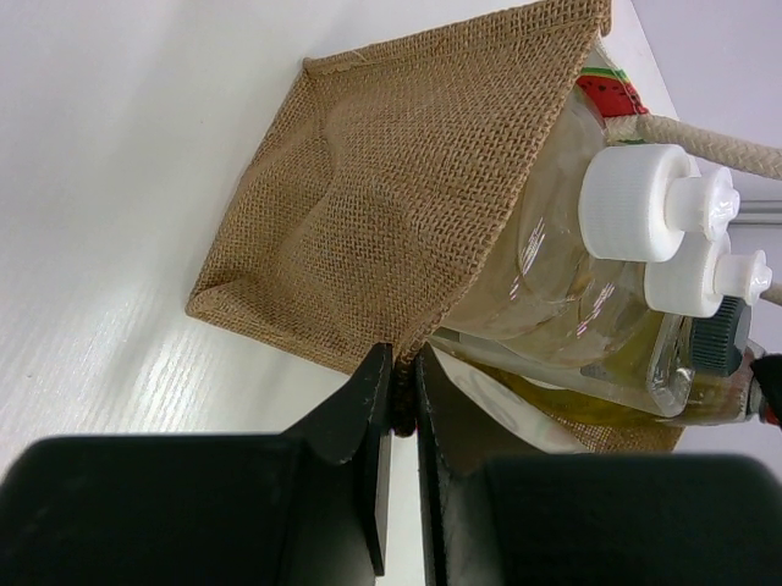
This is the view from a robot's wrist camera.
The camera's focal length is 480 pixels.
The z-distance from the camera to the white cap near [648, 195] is 11.3 cm.
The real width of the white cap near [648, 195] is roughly 3.8 cm.
